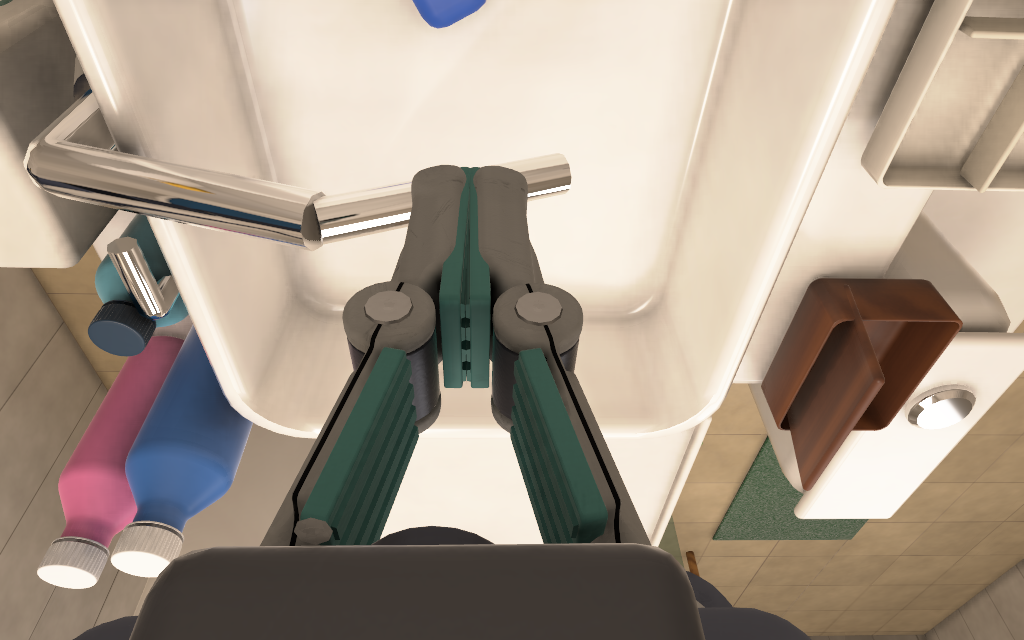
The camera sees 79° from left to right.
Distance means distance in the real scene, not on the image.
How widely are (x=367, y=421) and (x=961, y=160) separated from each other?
48.4cm

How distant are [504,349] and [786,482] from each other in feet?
8.209

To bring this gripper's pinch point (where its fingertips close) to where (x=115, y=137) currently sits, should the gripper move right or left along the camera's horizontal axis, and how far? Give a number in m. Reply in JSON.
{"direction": "left", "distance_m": 0.182}

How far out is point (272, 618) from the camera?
3.3 cm

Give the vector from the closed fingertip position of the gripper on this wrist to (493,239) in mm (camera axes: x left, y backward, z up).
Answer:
(-6, 19, -1)

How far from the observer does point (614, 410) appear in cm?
48.2

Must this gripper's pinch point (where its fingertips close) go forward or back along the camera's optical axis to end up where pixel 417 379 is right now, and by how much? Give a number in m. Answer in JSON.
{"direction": "back", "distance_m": 0.031}

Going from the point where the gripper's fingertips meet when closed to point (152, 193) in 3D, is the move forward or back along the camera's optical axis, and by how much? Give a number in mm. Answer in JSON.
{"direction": "forward", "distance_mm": 134}

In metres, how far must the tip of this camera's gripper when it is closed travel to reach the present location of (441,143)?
0.317

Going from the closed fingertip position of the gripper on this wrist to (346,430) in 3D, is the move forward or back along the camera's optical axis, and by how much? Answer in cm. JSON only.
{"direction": "back", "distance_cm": 5.1}

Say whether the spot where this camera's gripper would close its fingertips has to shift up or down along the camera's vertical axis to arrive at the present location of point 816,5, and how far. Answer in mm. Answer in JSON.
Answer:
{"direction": "up", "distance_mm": 135}

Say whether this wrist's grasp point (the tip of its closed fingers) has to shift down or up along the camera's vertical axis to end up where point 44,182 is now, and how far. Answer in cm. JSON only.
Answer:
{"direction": "up", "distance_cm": 4.7}

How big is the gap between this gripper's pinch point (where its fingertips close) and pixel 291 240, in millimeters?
154

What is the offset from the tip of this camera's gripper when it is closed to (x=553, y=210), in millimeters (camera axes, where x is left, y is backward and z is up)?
(-41, -336, 67)

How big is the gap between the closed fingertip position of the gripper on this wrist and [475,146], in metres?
0.316

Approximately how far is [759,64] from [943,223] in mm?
833

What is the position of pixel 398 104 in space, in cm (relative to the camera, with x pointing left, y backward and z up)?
(7.5, -41.1, 14.2)

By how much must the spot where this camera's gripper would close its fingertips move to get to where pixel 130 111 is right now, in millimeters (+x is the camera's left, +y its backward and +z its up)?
(170, -158, 82)

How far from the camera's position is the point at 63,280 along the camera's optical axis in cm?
158.5

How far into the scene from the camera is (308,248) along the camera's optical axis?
0.267 meters
